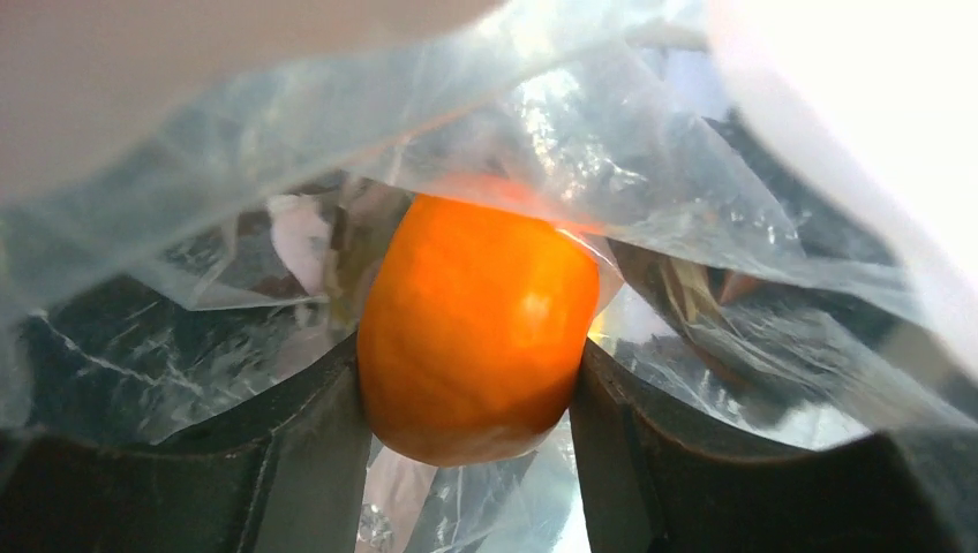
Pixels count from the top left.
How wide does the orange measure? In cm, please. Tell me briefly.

It measures about 5.3 cm.

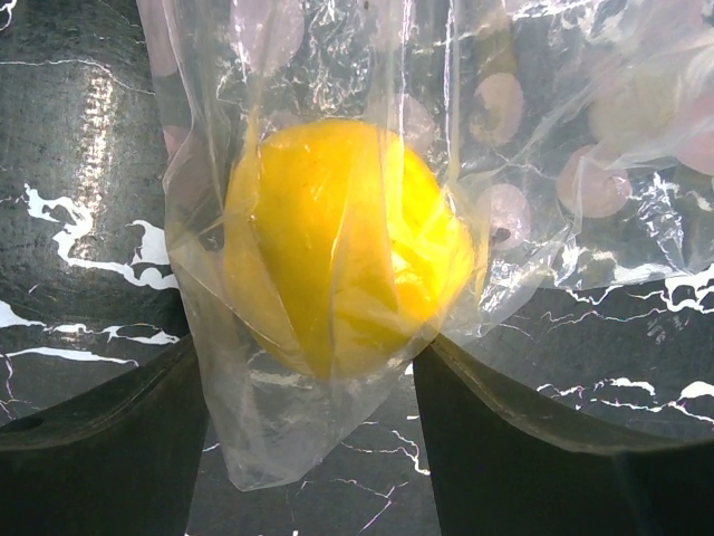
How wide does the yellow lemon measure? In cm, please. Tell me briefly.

It measures about 6.6 cm.

